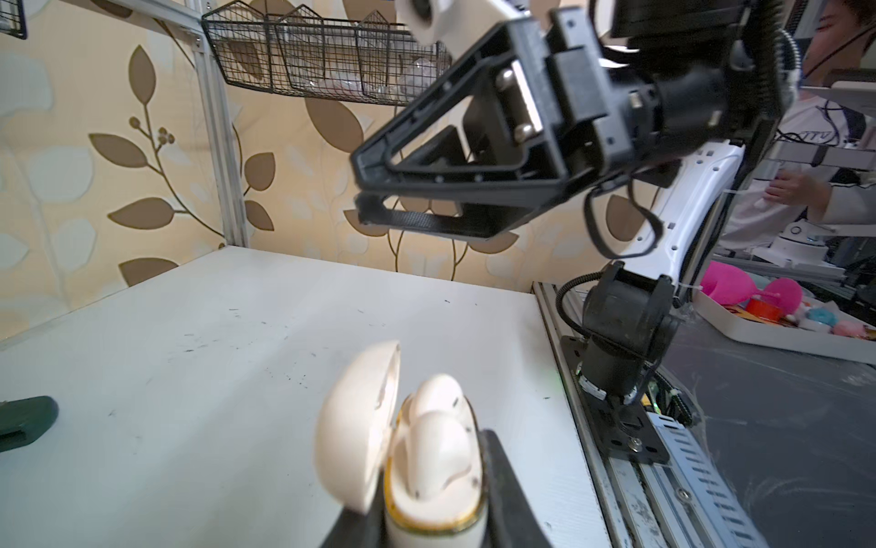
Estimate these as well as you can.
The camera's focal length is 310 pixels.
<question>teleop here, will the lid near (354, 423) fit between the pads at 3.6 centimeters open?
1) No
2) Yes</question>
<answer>2</answer>
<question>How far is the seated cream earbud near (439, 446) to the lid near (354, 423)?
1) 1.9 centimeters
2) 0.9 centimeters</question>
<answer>1</answer>
